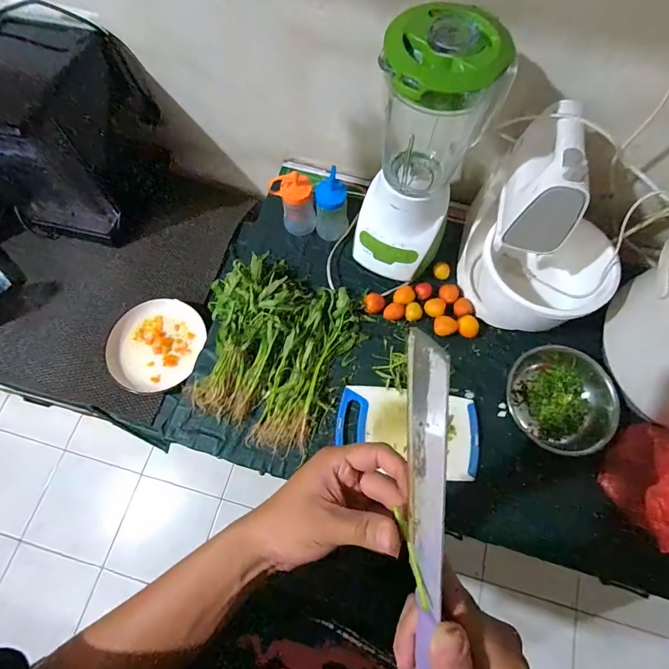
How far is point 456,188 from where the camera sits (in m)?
0.819

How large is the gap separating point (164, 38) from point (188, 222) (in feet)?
1.307

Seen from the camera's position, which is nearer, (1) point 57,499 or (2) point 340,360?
(2) point 340,360

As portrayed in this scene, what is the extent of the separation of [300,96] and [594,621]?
1711mm

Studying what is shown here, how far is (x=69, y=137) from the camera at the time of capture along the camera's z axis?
78.3 centimetres

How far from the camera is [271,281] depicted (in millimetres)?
722

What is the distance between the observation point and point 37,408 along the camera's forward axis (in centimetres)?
144.6

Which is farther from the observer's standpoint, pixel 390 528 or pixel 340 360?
pixel 340 360

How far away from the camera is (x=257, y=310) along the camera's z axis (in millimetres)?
698

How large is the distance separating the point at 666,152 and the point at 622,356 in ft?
1.134

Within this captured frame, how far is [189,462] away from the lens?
1447mm

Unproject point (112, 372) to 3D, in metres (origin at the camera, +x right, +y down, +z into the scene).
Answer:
(-0.440, 0.075, 0.763)

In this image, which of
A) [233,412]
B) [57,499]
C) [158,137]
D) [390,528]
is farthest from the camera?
[57,499]

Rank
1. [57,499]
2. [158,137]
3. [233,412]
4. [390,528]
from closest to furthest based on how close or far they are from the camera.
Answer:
[390,528]
[233,412]
[158,137]
[57,499]

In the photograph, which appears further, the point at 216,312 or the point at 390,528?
the point at 216,312

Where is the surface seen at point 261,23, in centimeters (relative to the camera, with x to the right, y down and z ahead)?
(-13.2, -56.7, 70.0)

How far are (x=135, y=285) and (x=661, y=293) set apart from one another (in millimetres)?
1083

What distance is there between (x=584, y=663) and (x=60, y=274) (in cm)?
185.6

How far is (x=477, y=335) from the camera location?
2.409 ft

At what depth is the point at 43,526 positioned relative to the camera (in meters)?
1.322

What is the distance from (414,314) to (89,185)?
2.490ft

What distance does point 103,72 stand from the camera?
751mm

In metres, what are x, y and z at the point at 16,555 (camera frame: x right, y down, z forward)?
(-1.048, 0.729, 1.269)
